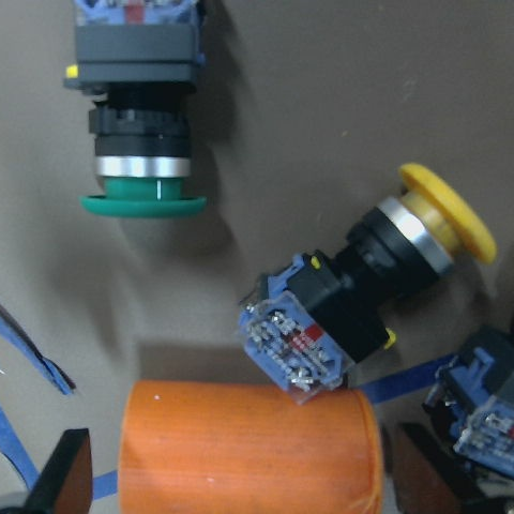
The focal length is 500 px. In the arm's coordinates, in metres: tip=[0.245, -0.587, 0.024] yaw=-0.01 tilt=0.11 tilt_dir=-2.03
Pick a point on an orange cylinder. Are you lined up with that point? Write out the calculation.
Orange cylinder: pixel (252, 450)
Going straight down, the gripper lands at: (238, 437)
Gap right in the picture ≈ 0.004 m
Gap up in the picture ≈ 0.001 m
Picture right, in the arm's axes = (cos(yaw), sin(yaw)) = (cos(-0.01), sin(-0.01)) = (1.000, -0.010)
Picture up, in the arm's axes = (-sin(yaw), cos(yaw)) = (0.010, 1.000)
Move = gap right * picture right + gap up * picture up = 0.004 * (1.000, -0.010) + 0.001 * (0.010, 1.000) = (0.004, 0.001) m
New position = tip + move = (0.245, -0.587) + (0.004, 0.001) = (0.249, -0.586) m
Length of the move = sqrt(0.004^2 + 0.001^2) = 0.004 m
Lined up (within 0.02 m)? 0.004 < 0.02, so yes
